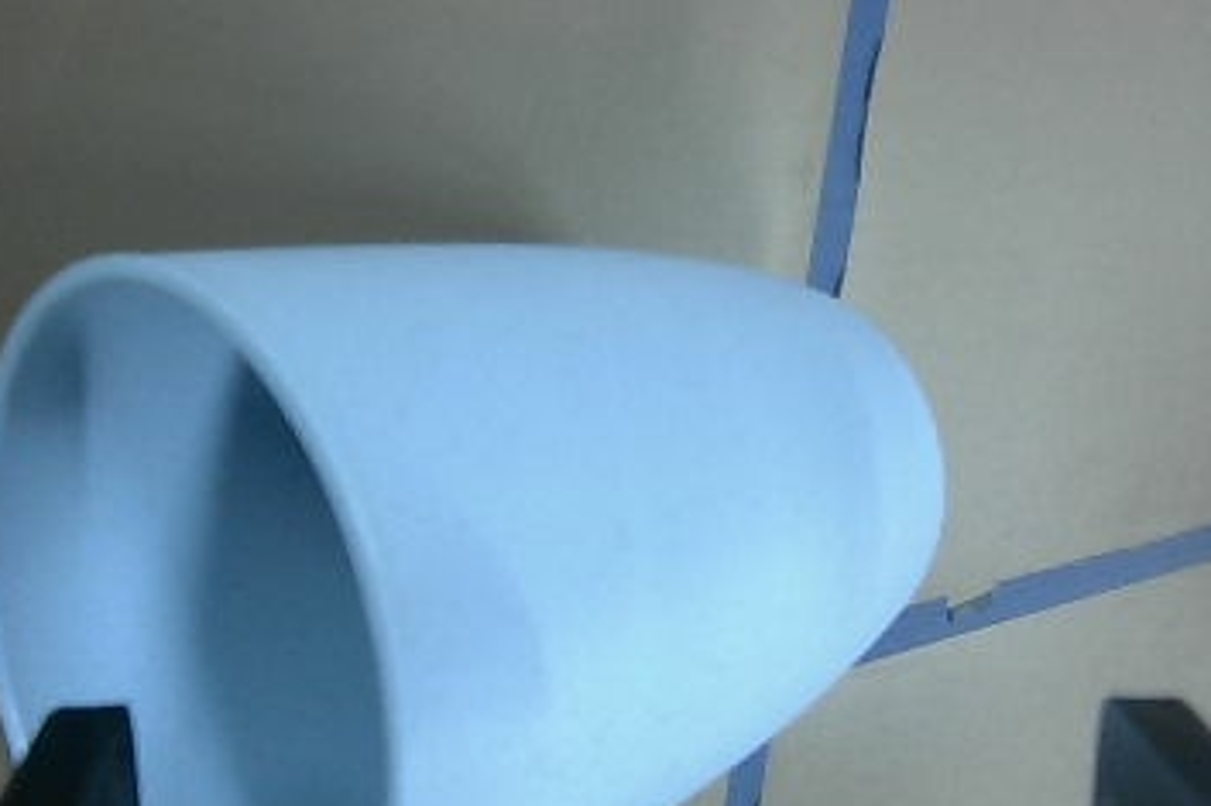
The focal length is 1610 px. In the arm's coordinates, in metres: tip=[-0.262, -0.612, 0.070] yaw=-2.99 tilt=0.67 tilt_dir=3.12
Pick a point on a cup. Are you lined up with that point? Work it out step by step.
Cup: at (540, 564)
Where the gripper would land, going straight down: (614, 736)
Gap right in the image: about -0.009 m
Gap up in the image: about 0.022 m
Image right, in the arm's axes = (cos(yaw), sin(yaw)) = (cos(-2.99), sin(-2.99)) = (-0.989, -0.151)
Image up, in the arm's axes = (-sin(yaw), cos(yaw)) = (0.151, -0.989)
Move = gap right * image right + gap up * image up = -0.009 * (-0.989, -0.151) + 0.022 * (0.151, -0.989) = (0.012, -0.020) m
New position = tip + move = (-0.262, -0.612) + (0.012, -0.020) = (-0.250, -0.632) m
Distance to move = sqrt(0.012^2 + (-0.020)^2) = 0.023 m
Lined up (within 0.02 m)? 0.023 >= 0.02, so no
